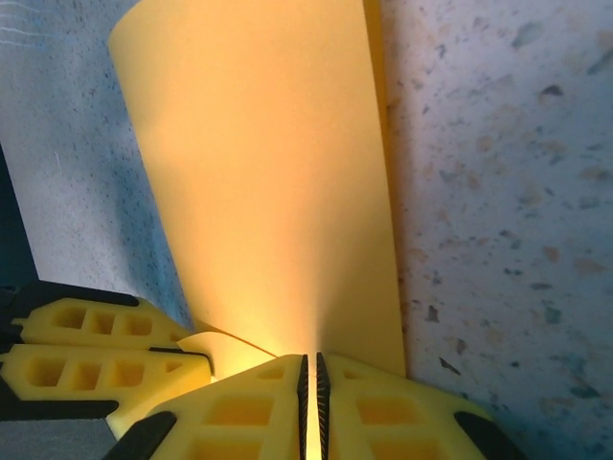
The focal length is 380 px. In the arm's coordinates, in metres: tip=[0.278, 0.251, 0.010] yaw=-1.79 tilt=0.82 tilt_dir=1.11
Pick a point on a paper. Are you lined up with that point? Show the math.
Paper: at (256, 110)
Going straight down, the gripper lands at: (324, 366)
Gap right in the picture ~ -0.019 m
Gap up in the picture ~ 0.062 m
Picture right, in the arm's axes = (cos(yaw), sin(yaw)) = (cos(-1.79), sin(-1.79)) = (-0.217, -0.976)
Picture up, in the arm's axes = (-sin(yaw), cos(yaw)) = (0.976, -0.217)
Move = gap right * picture right + gap up * picture up = -0.019 * (-0.217, -0.976) + 0.062 * (0.976, -0.217) = (0.065, 0.005) m
New position = tip + move = (0.278, 0.251) + (0.065, 0.005) = (0.343, 0.256) m
Length of the move = sqrt(0.065**2 + 0.005**2) = 0.065 m
Lined up (within 0.02 m)? 0.065 >= 0.02, so no
